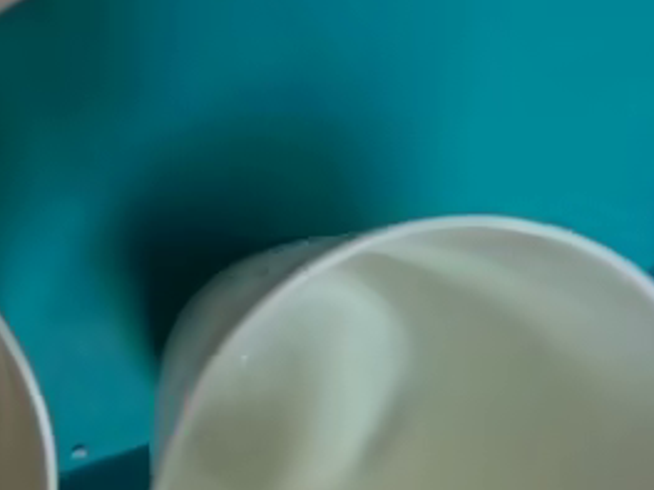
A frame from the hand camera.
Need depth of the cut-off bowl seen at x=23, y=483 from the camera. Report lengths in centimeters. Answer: About 13 centimeters from the camera.
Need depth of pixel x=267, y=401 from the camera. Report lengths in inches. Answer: Roughly 7 inches from the viewpoint.
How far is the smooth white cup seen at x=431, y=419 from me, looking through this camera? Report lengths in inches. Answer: Depth: 7 inches.
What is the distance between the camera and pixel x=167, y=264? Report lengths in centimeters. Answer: Approximately 17 centimeters.
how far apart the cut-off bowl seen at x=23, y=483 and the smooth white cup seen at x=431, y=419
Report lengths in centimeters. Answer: About 8 centimeters.
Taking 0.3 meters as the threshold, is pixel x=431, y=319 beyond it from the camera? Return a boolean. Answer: false
